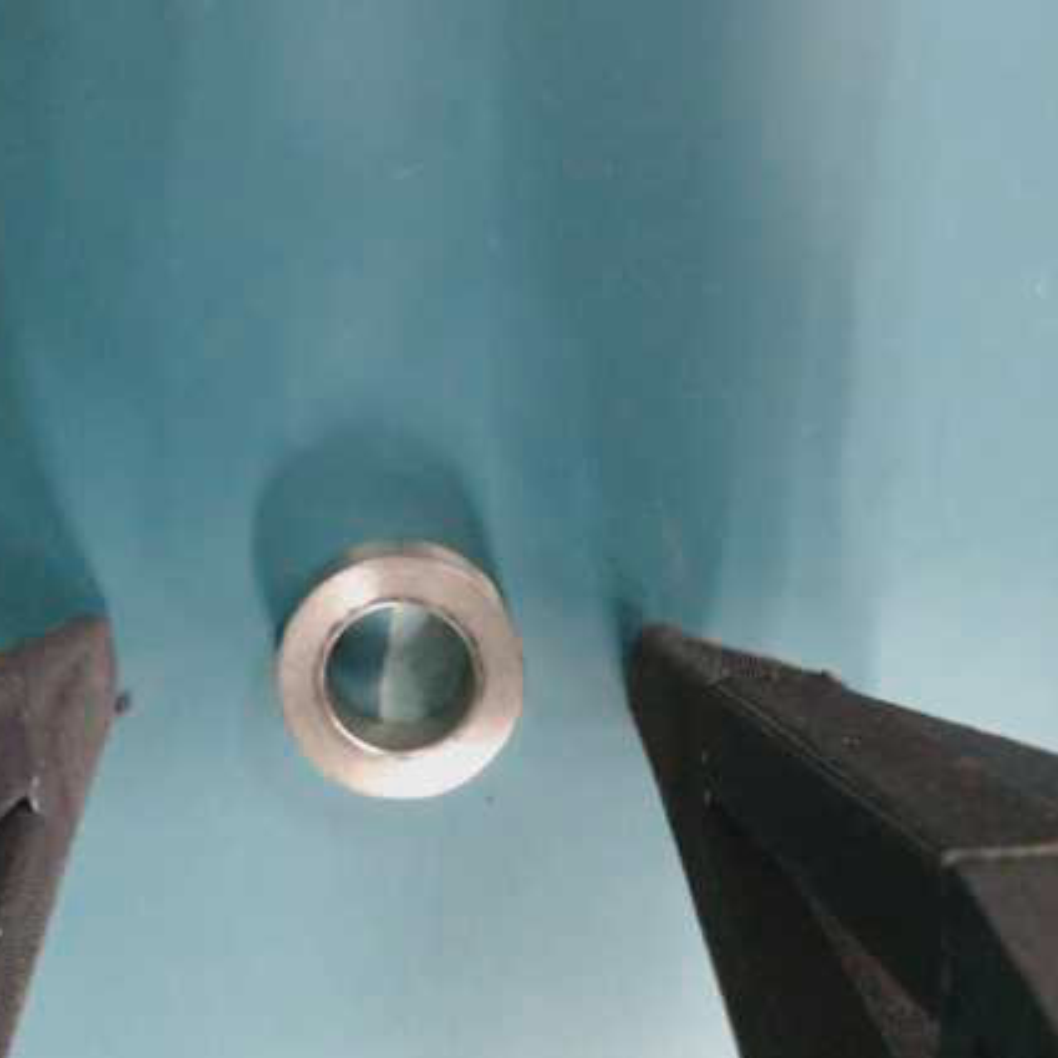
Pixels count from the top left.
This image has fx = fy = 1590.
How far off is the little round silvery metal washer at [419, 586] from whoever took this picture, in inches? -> Estimated at 6.2 in.
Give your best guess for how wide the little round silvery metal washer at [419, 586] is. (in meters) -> Just about 0.025 m.
